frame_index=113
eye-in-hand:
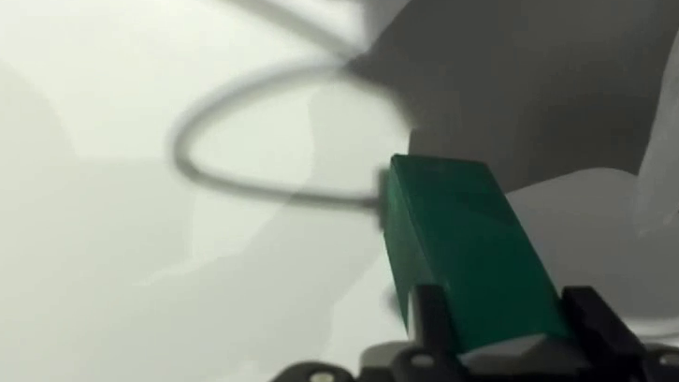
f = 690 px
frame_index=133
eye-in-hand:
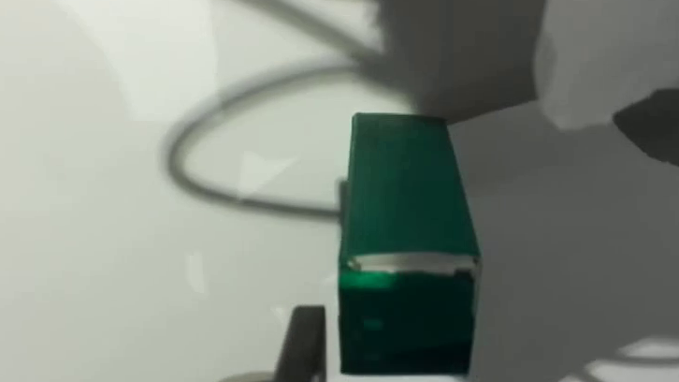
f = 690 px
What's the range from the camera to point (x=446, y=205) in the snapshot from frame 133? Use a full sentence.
Point (x=446, y=205) in the snapshot from frame 133 appears at a camera distance of 18.3 centimeters.
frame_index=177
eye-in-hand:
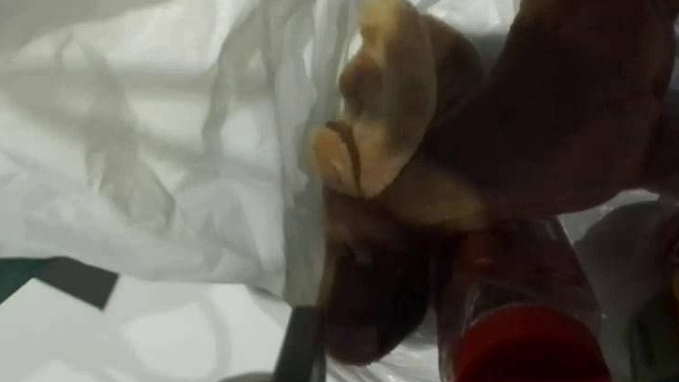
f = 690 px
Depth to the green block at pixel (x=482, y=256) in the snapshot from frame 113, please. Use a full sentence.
Along the camera's viewing axis, the green block at pixel (x=482, y=256) in the snapshot from frame 113 is 17.3 centimeters out.
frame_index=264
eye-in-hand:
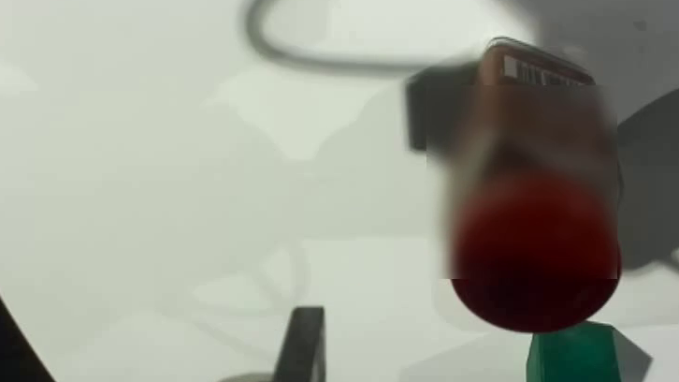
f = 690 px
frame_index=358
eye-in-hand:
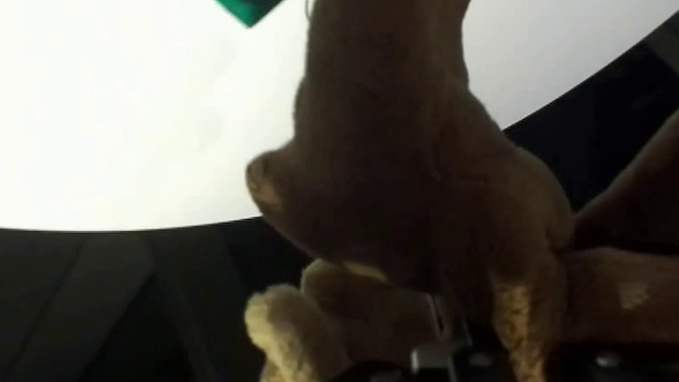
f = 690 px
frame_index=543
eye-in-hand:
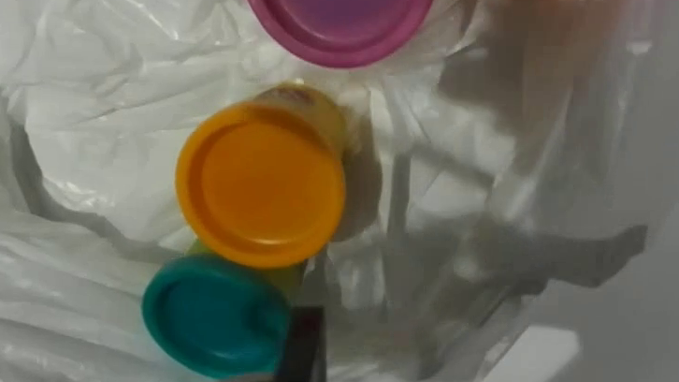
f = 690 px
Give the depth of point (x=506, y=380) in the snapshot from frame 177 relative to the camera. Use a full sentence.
Seen from the camera, point (x=506, y=380) in the snapshot from frame 177 lies at a depth of 18.2 centimeters.
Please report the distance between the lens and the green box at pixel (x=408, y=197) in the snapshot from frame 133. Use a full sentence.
Along the camera's viewing axis, the green box at pixel (x=408, y=197) in the snapshot from frame 133 is 18.8 centimeters out.
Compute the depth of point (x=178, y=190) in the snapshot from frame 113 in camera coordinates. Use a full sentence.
Relative to the camera, point (x=178, y=190) in the snapshot from frame 113 sits at a depth of 31.0 centimeters.
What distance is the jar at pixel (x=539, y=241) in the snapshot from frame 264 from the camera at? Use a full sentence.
Along the camera's viewing axis, the jar at pixel (x=539, y=241) in the snapshot from frame 264 is 16.8 centimeters out.
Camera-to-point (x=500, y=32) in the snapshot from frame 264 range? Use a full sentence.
The distance from the camera to point (x=500, y=32) in the snapshot from frame 264 is 25.1 centimeters.
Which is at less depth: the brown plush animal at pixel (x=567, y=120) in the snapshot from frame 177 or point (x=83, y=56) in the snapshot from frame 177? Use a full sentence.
For the brown plush animal at pixel (x=567, y=120) in the snapshot from frame 177 versus point (x=83, y=56) in the snapshot from frame 177, closer to the camera is point (x=83, y=56) in the snapshot from frame 177.
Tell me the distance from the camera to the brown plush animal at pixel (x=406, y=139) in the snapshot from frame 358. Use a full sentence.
Seen from the camera, the brown plush animal at pixel (x=406, y=139) in the snapshot from frame 358 lies at a depth of 14.6 centimeters.
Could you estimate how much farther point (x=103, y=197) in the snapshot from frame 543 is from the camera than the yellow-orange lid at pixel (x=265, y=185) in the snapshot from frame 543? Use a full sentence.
Compared with the yellow-orange lid at pixel (x=265, y=185) in the snapshot from frame 543, point (x=103, y=197) in the snapshot from frame 543 is farther from the lens by 6.2 centimeters.
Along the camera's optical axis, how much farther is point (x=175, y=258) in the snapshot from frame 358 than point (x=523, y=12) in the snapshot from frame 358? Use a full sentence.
From the viewpoint, point (x=175, y=258) in the snapshot from frame 358 is farther than point (x=523, y=12) in the snapshot from frame 358 by approximately 104.5 centimeters.
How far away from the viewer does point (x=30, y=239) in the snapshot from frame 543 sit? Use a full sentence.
As far as I can tell, point (x=30, y=239) in the snapshot from frame 543 is 24.7 centimeters from the camera.
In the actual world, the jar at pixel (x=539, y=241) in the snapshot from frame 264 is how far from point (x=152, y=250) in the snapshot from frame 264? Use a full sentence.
The segment joining the jar at pixel (x=539, y=241) in the snapshot from frame 264 and point (x=152, y=250) in the snapshot from frame 264 has a length of 23.0 centimeters.
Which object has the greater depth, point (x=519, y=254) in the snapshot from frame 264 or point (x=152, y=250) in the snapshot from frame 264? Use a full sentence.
Looking at point (x=519, y=254) in the snapshot from frame 264 and point (x=152, y=250) in the snapshot from frame 264, the one further back is point (x=152, y=250) in the snapshot from frame 264.
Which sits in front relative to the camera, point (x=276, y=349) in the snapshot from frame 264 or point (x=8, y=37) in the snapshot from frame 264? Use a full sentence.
Between point (x=276, y=349) in the snapshot from frame 264 and point (x=8, y=37) in the snapshot from frame 264, the lens is nearest to point (x=8, y=37) in the snapshot from frame 264.
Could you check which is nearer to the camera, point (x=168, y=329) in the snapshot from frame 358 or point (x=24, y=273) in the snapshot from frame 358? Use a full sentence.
From the camera's viewpoint, the closer of point (x=168, y=329) in the snapshot from frame 358 and point (x=24, y=273) in the snapshot from frame 358 is point (x=24, y=273) in the snapshot from frame 358.
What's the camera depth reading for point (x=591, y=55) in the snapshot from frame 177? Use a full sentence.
The camera sees point (x=591, y=55) in the snapshot from frame 177 at a depth of 19.8 centimeters.
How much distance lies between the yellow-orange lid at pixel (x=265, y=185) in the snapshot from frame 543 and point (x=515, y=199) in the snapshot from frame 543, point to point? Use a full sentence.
The yellow-orange lid at pixel (x=265, y=185) in the snapshot from frame 543 and point (x=515, y=199) in the snapshot from frame 543 are 7.5 centimeters apart.
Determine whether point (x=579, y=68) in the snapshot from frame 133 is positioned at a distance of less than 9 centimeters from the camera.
No
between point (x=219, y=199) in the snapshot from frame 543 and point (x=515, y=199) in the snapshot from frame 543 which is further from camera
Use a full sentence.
Between point (x=219, y=199) in the snapshot from frame 543 and point (x=515, y=199) in the snapshot from frame 543, the more distant from the lens is point (x=219, y=199) in the snapshot from frame 543.
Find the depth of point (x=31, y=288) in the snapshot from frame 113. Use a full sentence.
Point (x=31, y=288) in the snapshot from frame 113 has a depth from the camera of 33.4 centimeters.
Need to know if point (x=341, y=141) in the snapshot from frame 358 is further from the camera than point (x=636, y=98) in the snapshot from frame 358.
No
